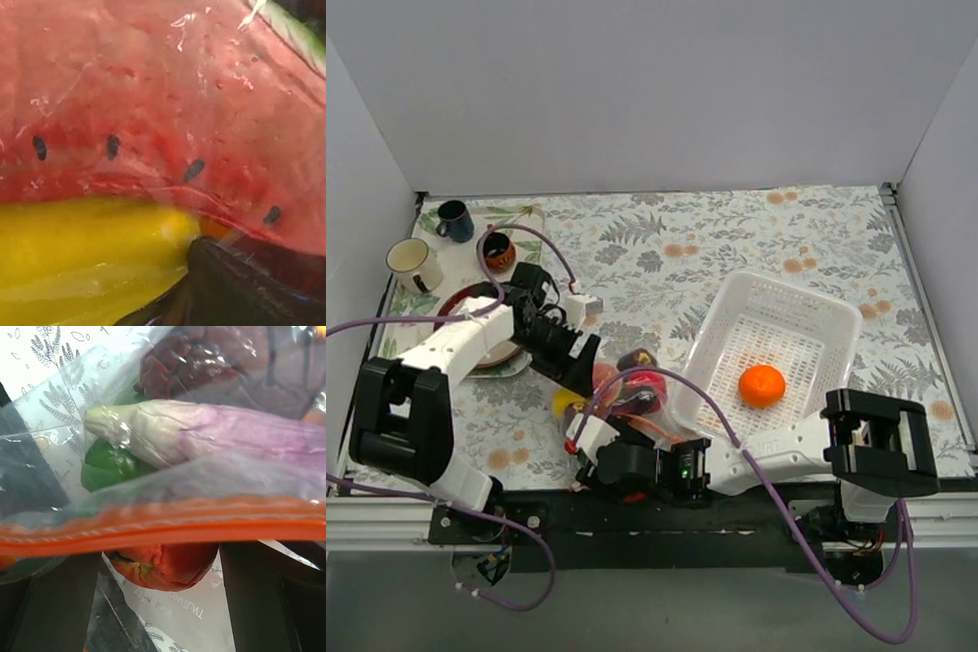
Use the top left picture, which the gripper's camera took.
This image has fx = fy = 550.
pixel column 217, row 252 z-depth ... 13.5 cm
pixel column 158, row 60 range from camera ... 12.6 cm
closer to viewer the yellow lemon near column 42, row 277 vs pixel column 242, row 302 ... pixel column 242, row 302
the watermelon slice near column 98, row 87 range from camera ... 12.5 cm
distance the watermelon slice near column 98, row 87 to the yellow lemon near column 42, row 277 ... 4.9 cm
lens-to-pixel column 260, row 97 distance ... 13.1 cm
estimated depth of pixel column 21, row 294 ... 13.5 cm
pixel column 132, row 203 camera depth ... 13.8 cm
